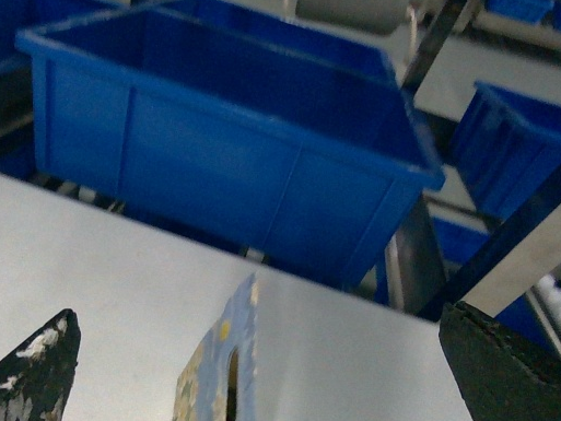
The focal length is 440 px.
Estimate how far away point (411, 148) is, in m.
0.517
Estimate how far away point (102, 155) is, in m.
0.513
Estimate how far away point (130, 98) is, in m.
0.463
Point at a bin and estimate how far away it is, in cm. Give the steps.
Position in the image: (295, 158)
Endpoints: (32, 55), (411, 204)
Apparent size = √((411 − 32)² + (204 − 55)²) = 407 px
Physical size ≈ 43.3 cm
Distance from the camera = focal length × physical size ÷ apparent size = 440 × 43.3 ÷ 407 = 46.8 cm
